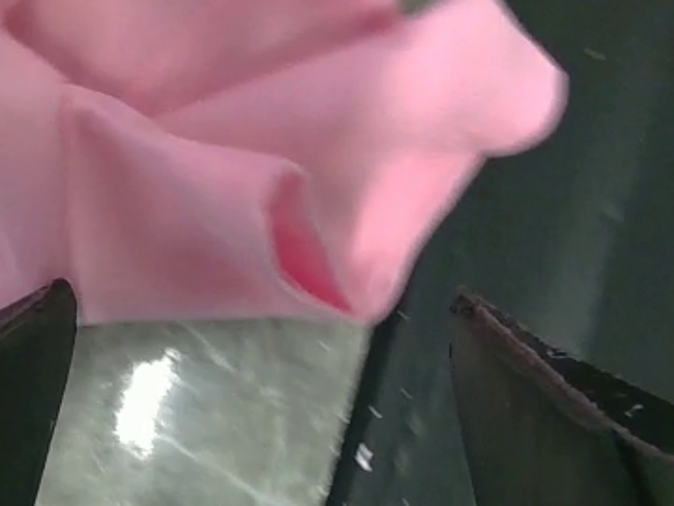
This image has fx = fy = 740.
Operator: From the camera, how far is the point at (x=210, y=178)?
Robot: 140 millimeters
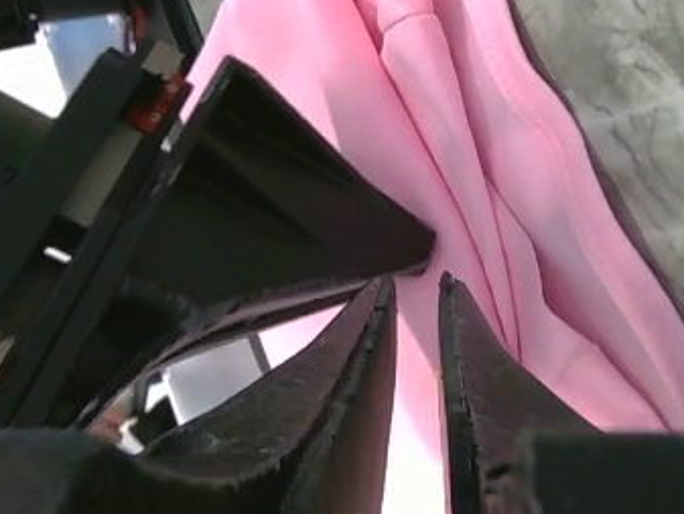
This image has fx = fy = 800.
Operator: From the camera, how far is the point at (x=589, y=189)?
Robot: 184 millimeters
